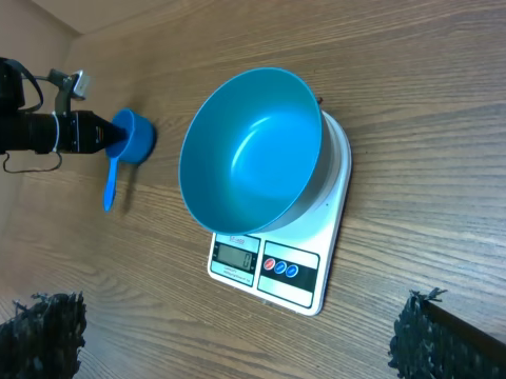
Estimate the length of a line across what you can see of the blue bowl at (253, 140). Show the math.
True size ≈ 16.5 cm
Opposite edges: (211, 230), (289, 73)
Size in pixels = √((289 − 211)² + (230 − 73)²) = 175 px
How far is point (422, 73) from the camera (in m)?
0.345
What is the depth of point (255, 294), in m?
0.376
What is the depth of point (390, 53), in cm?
37.1
